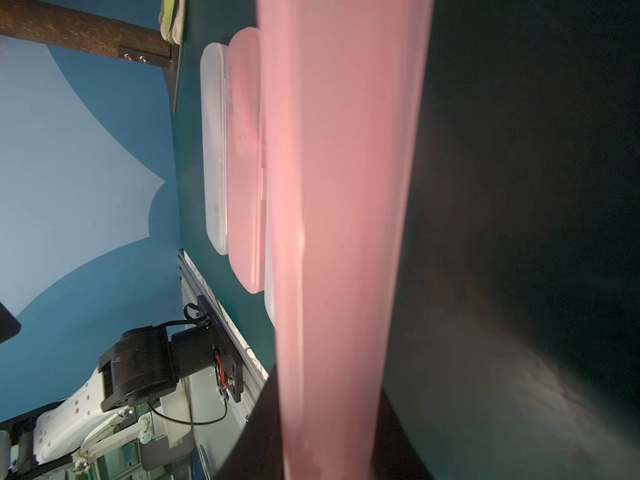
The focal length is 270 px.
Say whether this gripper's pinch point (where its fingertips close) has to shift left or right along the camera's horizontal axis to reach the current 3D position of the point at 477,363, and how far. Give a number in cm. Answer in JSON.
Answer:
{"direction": "right", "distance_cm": 6.2}

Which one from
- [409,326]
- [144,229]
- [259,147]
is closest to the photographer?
[409,326]

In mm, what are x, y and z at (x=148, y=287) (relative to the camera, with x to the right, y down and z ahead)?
(-419, 105, 648)

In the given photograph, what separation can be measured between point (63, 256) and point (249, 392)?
19.37 inches

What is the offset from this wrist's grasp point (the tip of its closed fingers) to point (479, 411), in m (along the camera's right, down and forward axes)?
(0.064, 0.020, 0.020)

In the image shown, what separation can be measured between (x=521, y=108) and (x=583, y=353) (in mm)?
74

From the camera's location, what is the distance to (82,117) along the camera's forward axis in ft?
1.563

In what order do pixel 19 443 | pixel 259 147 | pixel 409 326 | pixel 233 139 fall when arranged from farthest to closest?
pixel 19 443 > pixel 233 139 > pixel 259 147 > pixel 409 326

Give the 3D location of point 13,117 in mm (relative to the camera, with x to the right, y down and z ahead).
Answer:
(-521, -192, 427)

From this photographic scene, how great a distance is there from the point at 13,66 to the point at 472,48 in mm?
667

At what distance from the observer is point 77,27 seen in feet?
1.156

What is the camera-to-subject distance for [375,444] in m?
0.074

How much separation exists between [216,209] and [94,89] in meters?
0.407

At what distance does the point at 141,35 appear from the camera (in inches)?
15.86

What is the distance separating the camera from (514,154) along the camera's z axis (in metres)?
0.092

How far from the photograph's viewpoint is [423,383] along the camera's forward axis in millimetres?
136

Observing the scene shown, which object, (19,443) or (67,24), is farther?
(19,443)

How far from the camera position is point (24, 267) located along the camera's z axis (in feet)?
1.654

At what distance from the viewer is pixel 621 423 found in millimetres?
85

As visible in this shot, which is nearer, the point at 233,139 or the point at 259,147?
the point at 259,147

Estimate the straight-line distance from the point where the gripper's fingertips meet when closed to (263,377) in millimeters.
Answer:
242

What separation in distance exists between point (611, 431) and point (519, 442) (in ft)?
0.095

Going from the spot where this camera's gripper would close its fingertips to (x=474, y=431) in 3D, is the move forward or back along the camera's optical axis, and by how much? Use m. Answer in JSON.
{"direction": "forward", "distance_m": 0.023}

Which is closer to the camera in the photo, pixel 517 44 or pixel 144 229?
pixel 517 44

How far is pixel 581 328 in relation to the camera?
87 millimetres

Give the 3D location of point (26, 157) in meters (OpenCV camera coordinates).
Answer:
(-0.523, -0.137, 0.453)

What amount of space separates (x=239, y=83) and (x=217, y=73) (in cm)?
6.1
